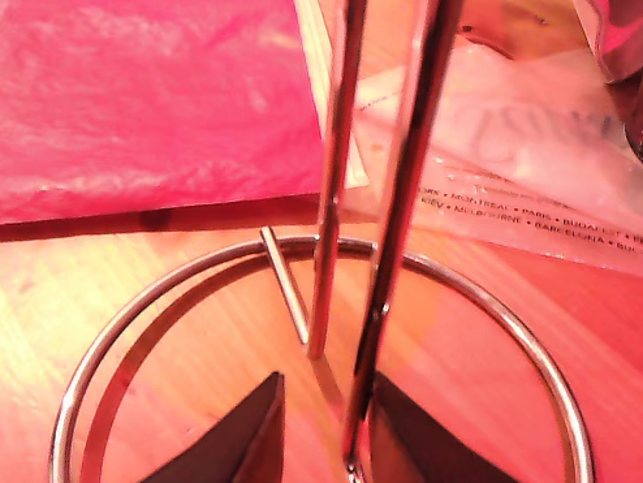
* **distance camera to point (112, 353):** 17.0 cm
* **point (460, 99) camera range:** 25.0 cm
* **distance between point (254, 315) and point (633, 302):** 12.0 cm
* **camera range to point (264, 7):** 29.8 cm
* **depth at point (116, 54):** 26.6 cm
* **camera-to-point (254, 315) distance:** 18.0 cm
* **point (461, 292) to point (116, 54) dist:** 18.5 cm
